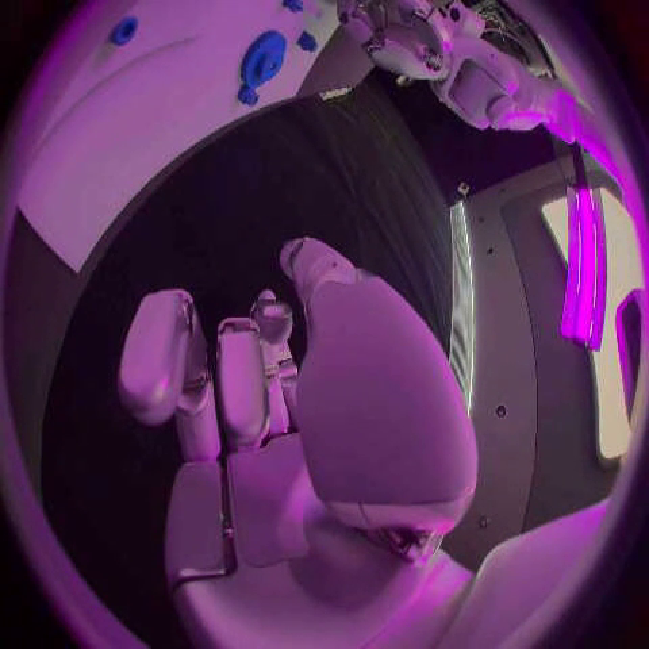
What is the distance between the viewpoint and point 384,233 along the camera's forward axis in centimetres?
100.6

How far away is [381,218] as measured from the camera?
1000 millimetres

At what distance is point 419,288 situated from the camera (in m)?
1.223
